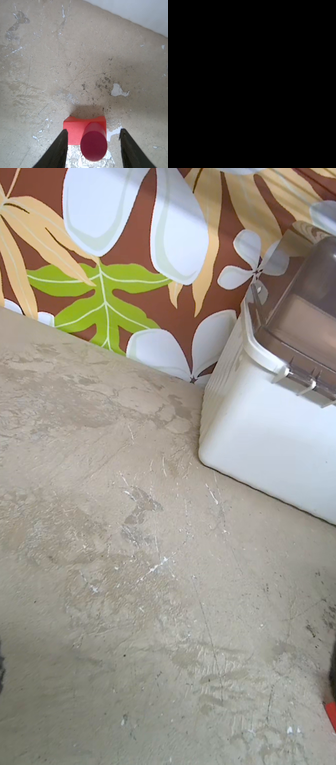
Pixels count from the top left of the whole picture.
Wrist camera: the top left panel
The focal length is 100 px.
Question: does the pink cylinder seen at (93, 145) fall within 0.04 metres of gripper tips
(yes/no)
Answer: Yes.

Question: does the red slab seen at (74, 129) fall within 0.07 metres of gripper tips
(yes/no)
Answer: Yes.

